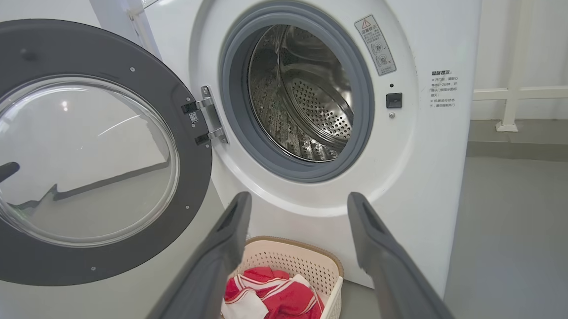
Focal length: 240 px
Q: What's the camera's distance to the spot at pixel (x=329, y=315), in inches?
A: 15.9 in
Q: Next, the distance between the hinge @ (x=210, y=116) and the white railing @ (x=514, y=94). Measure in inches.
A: 40.3 in
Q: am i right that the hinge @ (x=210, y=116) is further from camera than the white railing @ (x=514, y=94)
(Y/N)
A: N
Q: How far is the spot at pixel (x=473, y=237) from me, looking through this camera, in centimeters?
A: 61.3 cm
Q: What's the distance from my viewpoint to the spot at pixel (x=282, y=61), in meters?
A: 0.714 m
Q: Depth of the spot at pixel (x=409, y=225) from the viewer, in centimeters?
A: 39.7 cm
